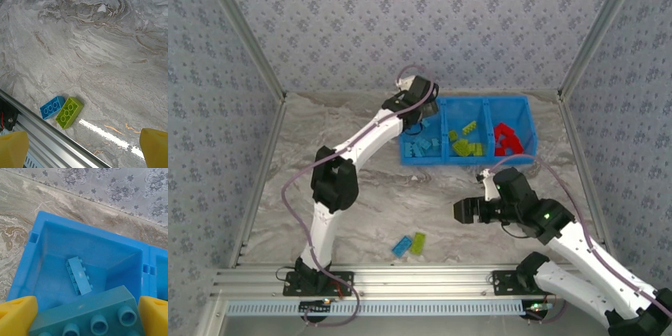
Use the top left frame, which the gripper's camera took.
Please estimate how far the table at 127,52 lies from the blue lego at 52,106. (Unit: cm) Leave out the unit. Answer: 19.7
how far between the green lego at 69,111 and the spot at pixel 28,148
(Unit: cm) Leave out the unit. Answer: 19.1
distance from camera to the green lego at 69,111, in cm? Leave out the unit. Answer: 28.4
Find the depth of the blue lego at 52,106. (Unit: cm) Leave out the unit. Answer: 31.1
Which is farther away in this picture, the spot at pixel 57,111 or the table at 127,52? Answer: spot at pixel 57,111
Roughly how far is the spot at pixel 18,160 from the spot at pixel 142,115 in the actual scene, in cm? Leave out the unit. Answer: 20.2
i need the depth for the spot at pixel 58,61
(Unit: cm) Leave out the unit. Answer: 34.8
